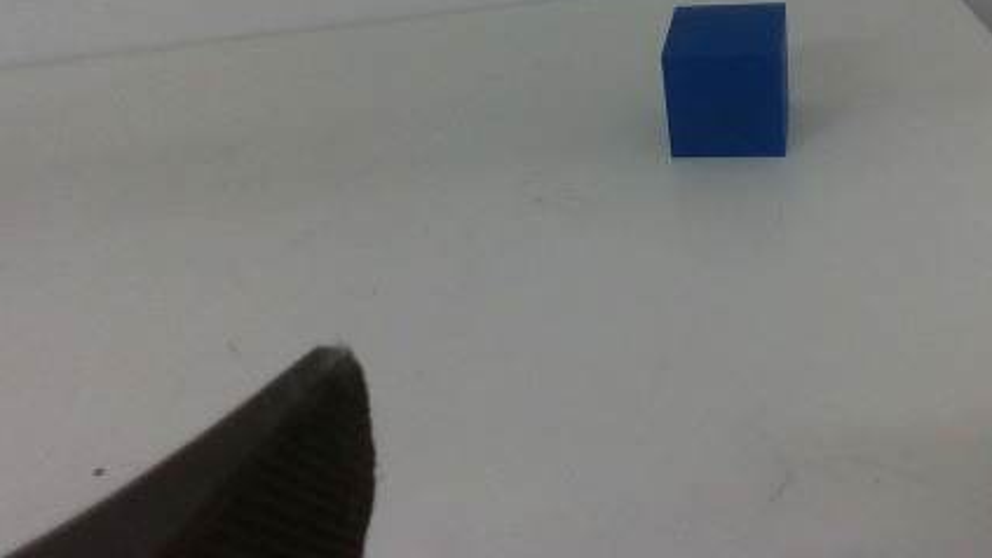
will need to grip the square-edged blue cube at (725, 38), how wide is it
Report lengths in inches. 2.0 inches
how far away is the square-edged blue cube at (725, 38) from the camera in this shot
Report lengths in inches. 17.3 inches
